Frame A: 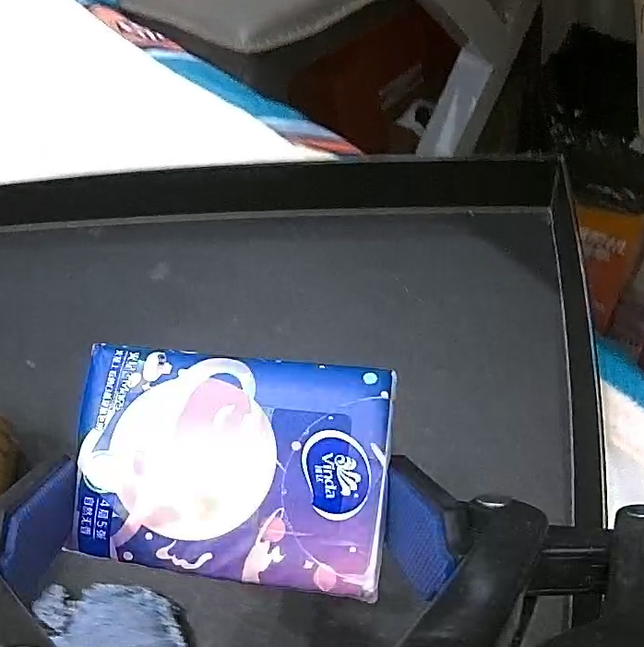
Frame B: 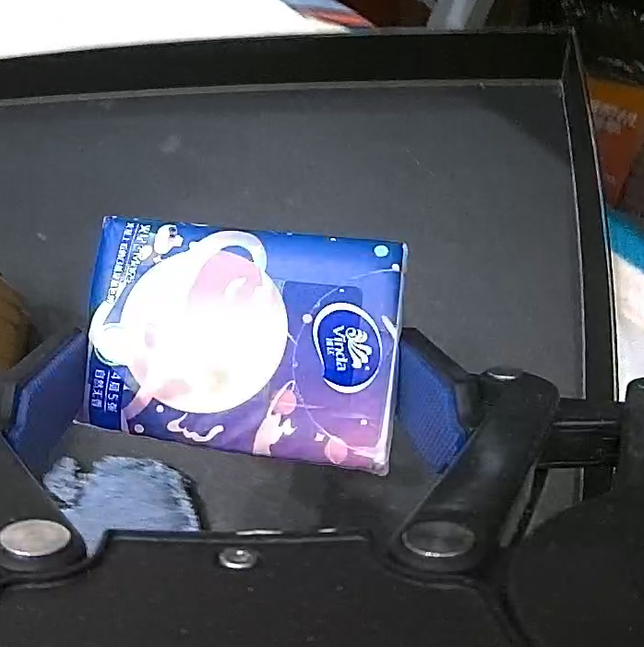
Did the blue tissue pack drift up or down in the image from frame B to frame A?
Down
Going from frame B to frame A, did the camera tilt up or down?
Up
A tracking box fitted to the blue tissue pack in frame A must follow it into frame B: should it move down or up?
Up
